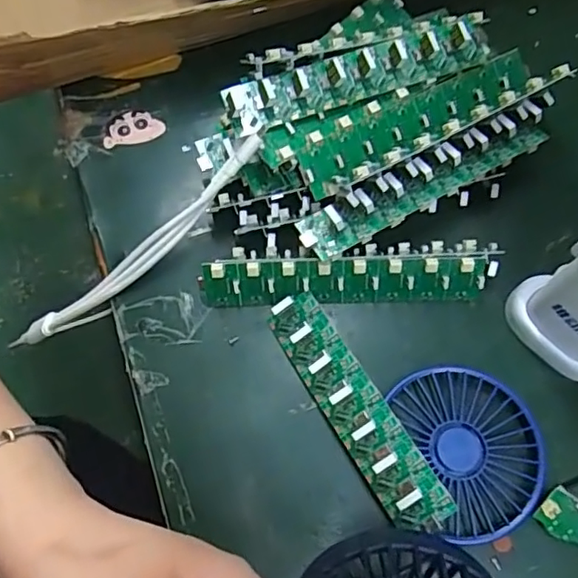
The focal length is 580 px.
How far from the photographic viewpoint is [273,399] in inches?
12.62

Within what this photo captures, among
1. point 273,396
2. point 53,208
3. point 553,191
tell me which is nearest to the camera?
point 273,396

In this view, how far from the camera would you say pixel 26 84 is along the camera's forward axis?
1.231ft

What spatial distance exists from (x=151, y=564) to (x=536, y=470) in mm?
193

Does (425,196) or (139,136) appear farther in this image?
(139,136)

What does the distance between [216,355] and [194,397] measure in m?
0.027

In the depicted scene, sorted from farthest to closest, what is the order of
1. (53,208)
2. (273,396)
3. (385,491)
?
(53,208) → (273,396) → (385,491)

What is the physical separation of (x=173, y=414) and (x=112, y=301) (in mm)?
78

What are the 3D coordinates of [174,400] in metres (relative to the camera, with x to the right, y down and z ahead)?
(-0.063, 0.062, 0.322)

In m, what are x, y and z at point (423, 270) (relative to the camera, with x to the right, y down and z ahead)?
(0.075, -0.010, 0.323)

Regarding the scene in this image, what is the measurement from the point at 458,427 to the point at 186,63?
0.297m

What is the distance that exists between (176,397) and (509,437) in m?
0.179

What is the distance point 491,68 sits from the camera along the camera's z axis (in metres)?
0.349

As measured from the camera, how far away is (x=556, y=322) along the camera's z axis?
295 millimetres

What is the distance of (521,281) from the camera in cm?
33.2

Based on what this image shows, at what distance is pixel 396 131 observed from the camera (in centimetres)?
33.9

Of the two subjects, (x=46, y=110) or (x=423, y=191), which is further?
(x=46, y=110)

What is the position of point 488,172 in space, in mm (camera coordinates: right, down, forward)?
(115, -67, 337)

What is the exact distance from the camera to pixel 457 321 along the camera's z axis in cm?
33.5

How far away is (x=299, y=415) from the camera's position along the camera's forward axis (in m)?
0.317

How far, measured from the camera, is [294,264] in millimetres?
323

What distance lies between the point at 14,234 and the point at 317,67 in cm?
99.5
